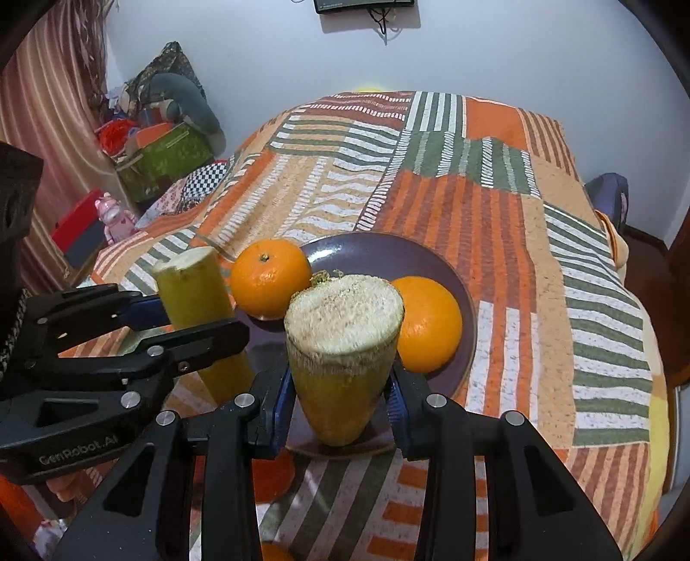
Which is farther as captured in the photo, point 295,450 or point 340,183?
point 340,183

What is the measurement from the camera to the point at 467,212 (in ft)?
0.863

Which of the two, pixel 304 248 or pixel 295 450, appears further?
pixel 304 248

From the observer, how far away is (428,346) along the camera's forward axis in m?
0.140

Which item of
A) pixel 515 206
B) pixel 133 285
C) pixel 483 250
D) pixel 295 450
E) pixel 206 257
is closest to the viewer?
pixel 206 257

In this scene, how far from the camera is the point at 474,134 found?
33.5 cm

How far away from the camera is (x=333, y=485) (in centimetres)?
12.6

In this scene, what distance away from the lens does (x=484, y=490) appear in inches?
4.12

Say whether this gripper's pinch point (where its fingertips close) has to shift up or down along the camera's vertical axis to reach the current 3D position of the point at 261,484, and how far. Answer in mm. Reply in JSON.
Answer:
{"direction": "down", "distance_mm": 65}

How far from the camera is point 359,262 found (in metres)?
0.236

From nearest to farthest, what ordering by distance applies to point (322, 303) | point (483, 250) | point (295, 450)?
point (322, 303) < point (295, 450) < point (483, 250)

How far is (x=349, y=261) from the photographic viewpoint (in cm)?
23.8

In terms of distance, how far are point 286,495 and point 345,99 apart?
569mm

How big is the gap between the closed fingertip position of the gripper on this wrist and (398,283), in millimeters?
62

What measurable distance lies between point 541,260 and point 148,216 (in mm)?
1104

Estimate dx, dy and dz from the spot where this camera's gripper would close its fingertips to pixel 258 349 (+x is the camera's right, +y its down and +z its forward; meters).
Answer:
(-0.064, 0.014, 0.072)

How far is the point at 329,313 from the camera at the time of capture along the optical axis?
0.236ft

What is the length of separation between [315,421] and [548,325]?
19.1 cm

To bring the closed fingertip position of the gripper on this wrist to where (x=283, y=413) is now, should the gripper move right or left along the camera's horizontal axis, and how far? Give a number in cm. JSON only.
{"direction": "left", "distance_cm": 1.9}

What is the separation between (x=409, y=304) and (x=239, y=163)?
43.1 centimetres

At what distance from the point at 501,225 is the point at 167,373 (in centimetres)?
30.8

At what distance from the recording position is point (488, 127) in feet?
1.105

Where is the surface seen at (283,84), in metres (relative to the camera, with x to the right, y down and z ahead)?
(-0.265, -0.976, 0.997)

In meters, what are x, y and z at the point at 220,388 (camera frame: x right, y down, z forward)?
(-0.065, 0.056, 0.129)

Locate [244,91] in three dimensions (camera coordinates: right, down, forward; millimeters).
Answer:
(-487, -1014, 1049)

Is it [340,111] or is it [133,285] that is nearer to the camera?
[133,285]

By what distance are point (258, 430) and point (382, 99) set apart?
1.742ft
